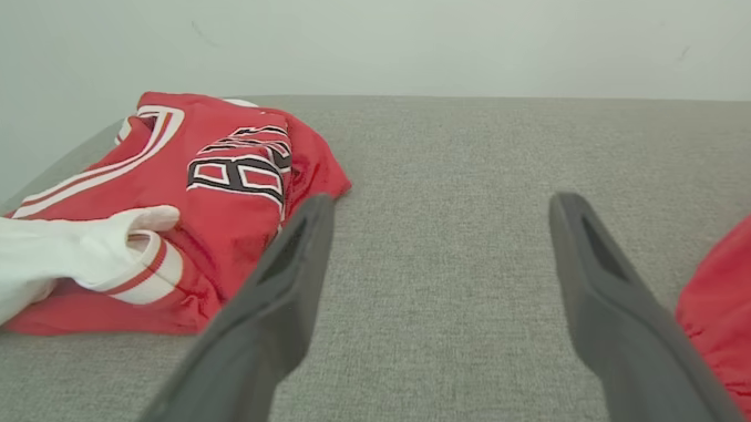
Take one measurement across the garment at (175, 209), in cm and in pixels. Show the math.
Physical span: about 19.4 cm
Edges: (9, 327), (299, 122)
Apparent span = sqrt((299 - 9)^2 + (327 - 122)^2) = 355 px
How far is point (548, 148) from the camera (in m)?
0.40
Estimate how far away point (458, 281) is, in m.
0.28
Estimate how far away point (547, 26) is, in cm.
65.4
